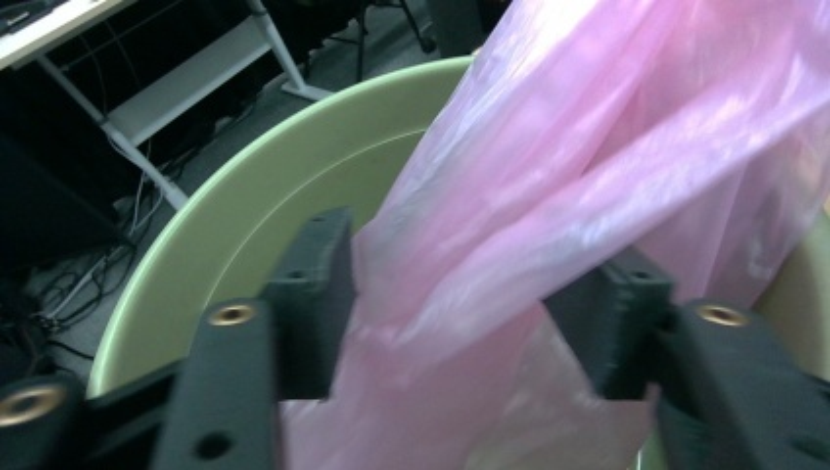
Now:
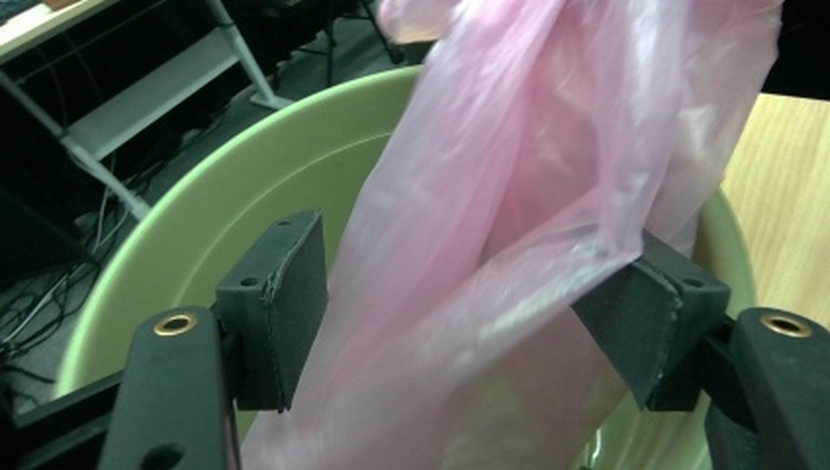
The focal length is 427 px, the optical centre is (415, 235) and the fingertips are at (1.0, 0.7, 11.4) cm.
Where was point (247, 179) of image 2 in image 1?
[281, 174]
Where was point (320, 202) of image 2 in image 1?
[352, 200]
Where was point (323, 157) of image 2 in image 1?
[358, 153]
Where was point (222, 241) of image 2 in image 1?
[255, 236]
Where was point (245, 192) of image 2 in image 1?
[279, 187]
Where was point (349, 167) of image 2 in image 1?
[383, 164]
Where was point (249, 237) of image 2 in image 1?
[283, 233]
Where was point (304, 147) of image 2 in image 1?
[339, 142]
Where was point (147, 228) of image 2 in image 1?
[185, 216]
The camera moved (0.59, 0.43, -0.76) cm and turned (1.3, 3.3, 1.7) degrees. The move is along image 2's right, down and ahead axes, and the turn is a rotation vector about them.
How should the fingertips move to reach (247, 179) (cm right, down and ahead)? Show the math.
Same point in image 1: (281, 174)
Lens distortion: small
Without the rotation = (281, 174) rotated by (-1.3, -3.3, -1.7) degrees = (252, 187)
Shift in y = 187 - 179 = 8 px, too small to triangulate
Estimated depth ≈ 21.3 cm
Right of the camera = (x - centre x) × depth / focal length = (247 - 415) × 21.3 / 427 = -8.4 cm
Down from the camera = (y - centre y) × depth / focal length = (179 - 235) × 21.3 / 427 = -2.8 cm
Offset = (right, down, depth) - fingertips = (-8.4, -2.8, 21.3) - (1.0, 0.7, 11.4) = (-9.4, -3.5, 9.9) cm
Is that point where the fingertips would close? no
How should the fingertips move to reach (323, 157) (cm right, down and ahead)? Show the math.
Same point in image 1: (358, 153)
Lens distortion: small
Without the rotation = (358, 153) rotated by (-1.3, -3.3, -1.7) degrees = (331, 164)
Shift in x = 331 - 323 = 8 px, too small to triangulate
Estimated depth ≈ 23.0 cm
Right of the camera = (x - centre x) × depth / focal length = (323 - 415) × 23.0 / 427 = -5.0 cm
Down from the camera = (y - centre y) × depth / focal length = (157 - 235) × 23.0 / 427 = -4.2 cm
Offset = (right, down, depth) - fingertips = (-5.0, -4.2, 23.0) - (1.0, 0.7, 11.4) = (-6.0, -4.9, 11.6) cm
Is that point where the fingertips would close? no
